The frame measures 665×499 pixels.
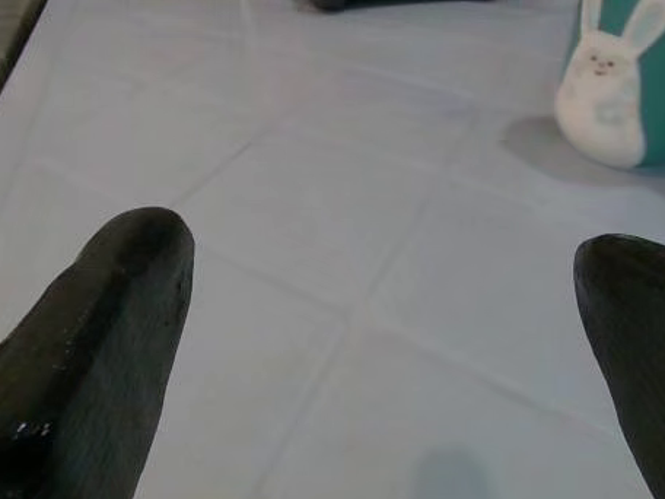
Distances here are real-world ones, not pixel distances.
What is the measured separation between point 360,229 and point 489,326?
72 millimetres

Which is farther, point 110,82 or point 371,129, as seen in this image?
point 110,82

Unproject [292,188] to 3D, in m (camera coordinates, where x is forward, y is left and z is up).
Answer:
(0.283, 0.019, 0.029)

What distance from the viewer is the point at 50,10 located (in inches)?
21.02

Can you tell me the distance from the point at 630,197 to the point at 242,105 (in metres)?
0.22

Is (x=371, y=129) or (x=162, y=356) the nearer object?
(x=162, y=356)

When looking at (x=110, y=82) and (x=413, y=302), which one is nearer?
(x=413, y=302)

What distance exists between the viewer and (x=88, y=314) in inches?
2.69

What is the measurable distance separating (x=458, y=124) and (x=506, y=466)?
0.717ft

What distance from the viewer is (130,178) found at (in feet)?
0.95

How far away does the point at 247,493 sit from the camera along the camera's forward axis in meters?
0.16

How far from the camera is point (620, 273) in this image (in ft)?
0.28

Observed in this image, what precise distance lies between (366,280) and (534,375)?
7.0 cm

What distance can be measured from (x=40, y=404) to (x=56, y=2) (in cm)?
60.8

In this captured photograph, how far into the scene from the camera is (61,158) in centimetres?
30.7

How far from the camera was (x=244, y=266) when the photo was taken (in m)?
0.24

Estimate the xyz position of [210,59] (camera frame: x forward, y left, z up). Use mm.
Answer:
(425, 89, 139)

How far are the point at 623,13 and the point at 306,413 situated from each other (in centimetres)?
21.8

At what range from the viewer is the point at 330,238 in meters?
0.25

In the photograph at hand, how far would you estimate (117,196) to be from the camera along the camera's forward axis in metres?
0.28

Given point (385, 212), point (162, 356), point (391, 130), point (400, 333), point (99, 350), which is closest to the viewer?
point (99, 350)

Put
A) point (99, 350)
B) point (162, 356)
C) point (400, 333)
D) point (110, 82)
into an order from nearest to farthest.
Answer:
point (99, 350) < point (162, 356) < point (400, 333) < point (110, 82)

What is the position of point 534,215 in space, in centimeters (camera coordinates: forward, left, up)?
(26.6, -9.2, 1.6)
